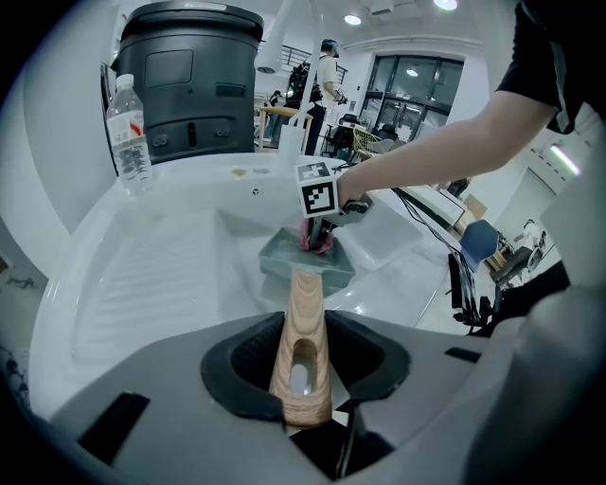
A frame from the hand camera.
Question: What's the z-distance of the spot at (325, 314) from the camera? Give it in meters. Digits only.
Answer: 0.098

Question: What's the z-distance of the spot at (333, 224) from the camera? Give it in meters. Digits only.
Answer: 0.303

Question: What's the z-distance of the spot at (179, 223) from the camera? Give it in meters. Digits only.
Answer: 0.224

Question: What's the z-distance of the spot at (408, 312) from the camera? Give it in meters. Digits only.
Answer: 0.132

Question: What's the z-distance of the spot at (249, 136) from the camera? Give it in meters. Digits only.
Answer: 0.516

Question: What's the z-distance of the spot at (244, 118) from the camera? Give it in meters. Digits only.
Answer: 0.453

